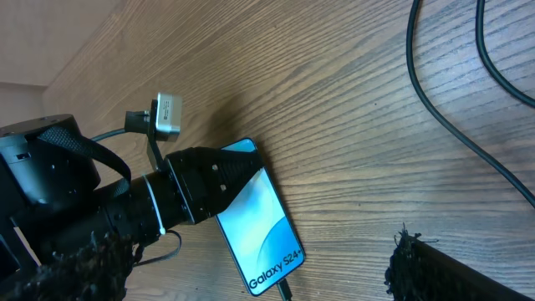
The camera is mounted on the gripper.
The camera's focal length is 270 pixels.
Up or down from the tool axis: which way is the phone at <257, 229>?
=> down
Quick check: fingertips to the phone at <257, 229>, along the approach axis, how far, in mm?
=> 167
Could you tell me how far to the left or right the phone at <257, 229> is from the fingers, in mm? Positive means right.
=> -10
